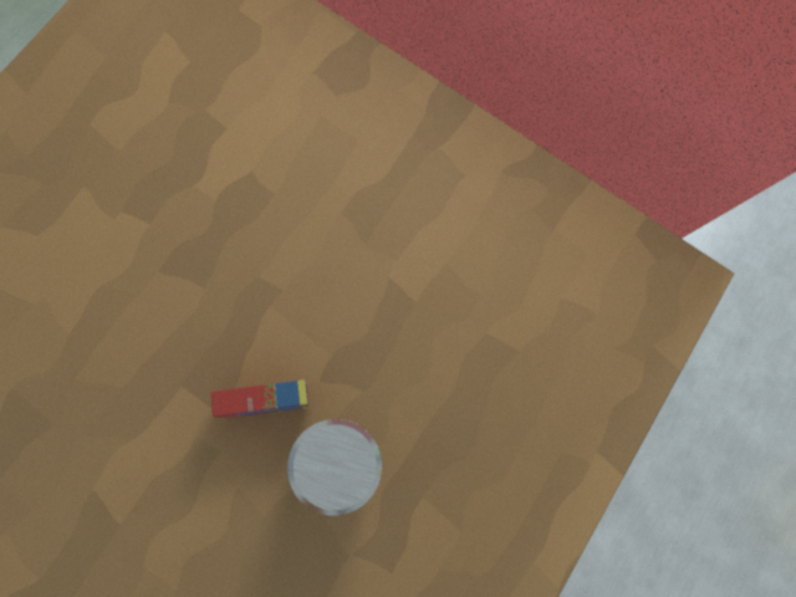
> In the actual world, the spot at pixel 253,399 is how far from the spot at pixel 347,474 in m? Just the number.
0.11
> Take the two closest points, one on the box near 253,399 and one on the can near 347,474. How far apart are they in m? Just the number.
0.02
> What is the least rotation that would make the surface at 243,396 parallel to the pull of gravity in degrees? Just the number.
90
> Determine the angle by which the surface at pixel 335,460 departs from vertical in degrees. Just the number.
90
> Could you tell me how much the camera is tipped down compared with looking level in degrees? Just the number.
77
